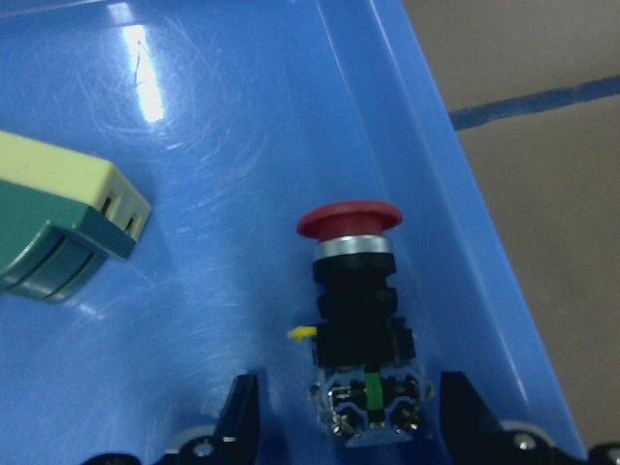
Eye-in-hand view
estimated depth of the surface at column 331, row 273 = 15 cm
farther from camera (the surface at column 193, row 300 vs the surface at column 560, row 109) = The surface at column 560, row 109
nearer to lens (the surface at column 434, row 422 / the surface at column 311, row 81) = The surface at column 434, row 422
viewer distance to the surface at column 599, row 191 = 20 cm
measured depth of the surface at column 5, row 78 = 20 cm
3D dist the surface at column 311, row 81 to the surface at column 434, row 422 = 15 cm
